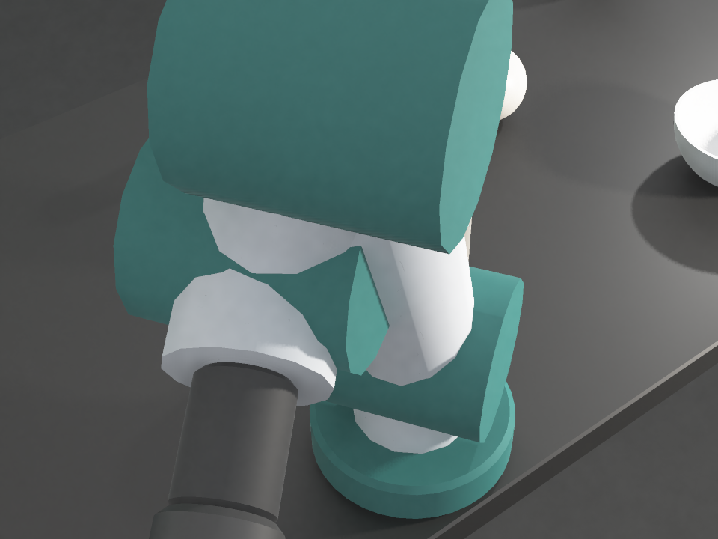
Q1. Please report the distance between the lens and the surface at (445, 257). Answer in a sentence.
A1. From the look of it, the surface at (445, 257) is 556 mm from the camera.

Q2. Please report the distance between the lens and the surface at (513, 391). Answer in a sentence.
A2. From the look of it, the surface at (513, 391) is 832 mm from the camera.

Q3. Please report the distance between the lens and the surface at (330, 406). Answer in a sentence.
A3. From the look of it, the surface at (330, 406) is 780 mm from the camera.

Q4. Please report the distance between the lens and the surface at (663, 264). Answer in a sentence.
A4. From the look of it, the surface at (663, 264) is 919 mm from the camera.

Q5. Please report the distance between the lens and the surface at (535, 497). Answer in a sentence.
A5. From the look of it, the surface at (535, 497) is 1621 mm from the camera.

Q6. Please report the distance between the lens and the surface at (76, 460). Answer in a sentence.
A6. From the look of it, the surface at (76, 460) is 795 mm from the camera.

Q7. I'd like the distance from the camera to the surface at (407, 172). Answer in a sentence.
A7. From where the picture was taken, the surface at (407, 172) is about 409 mm away.

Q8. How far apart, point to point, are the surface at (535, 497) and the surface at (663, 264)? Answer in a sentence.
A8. The distance separating the surface at (535, 497) and the surface at (663, 264) is roughly 771 mm.

